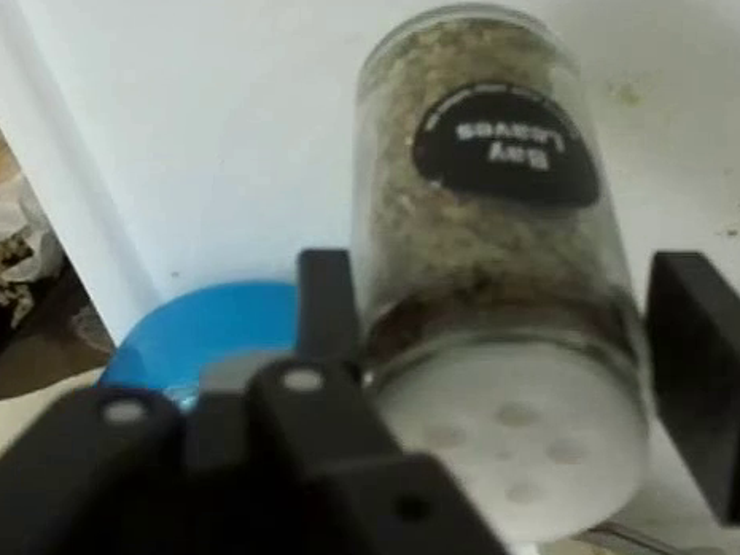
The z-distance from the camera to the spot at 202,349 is 13.1 inches.
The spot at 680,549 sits 18.3 inches from the camera.
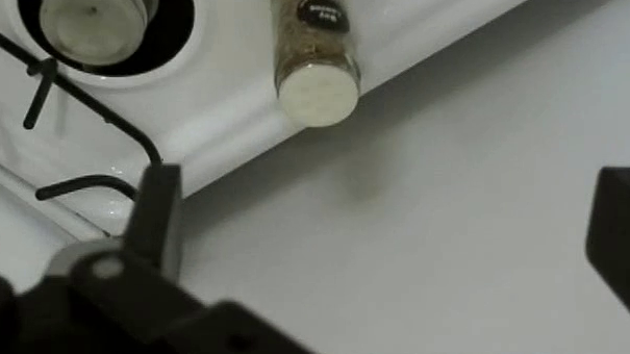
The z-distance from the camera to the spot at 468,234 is 17.7 inches.
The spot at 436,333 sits 17.2 inches from the camera.
